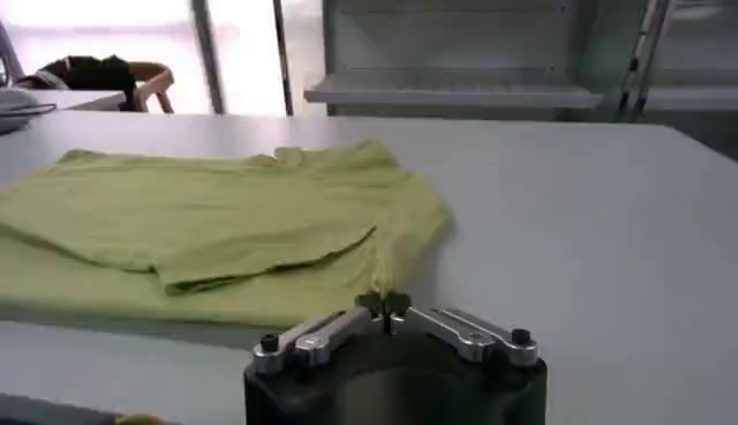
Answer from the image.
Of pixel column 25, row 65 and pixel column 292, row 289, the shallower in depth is pixel column 292, row 289.
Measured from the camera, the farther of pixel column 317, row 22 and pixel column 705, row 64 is pixel column 317, row 22.
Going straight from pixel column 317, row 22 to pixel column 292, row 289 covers 1.68 m.
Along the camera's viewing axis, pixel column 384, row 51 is 1.49 m out.
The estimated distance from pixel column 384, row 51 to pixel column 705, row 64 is 1.12 m.
